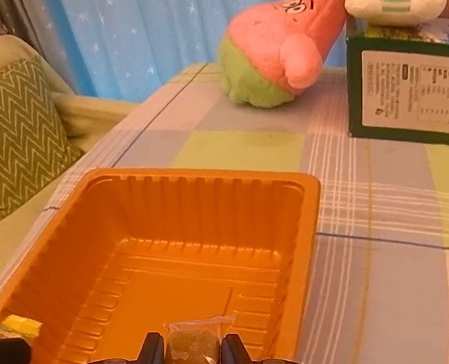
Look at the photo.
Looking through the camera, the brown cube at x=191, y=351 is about 12.5 centimeters away.
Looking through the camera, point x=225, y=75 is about 60.9 centimeters away.
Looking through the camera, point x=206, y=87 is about 69.2 centimeters away.
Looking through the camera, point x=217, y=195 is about 36.4 centimeters away.
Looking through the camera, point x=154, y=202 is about 38.1 centimeters away.
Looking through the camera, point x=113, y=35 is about 122.3 centimeters away.
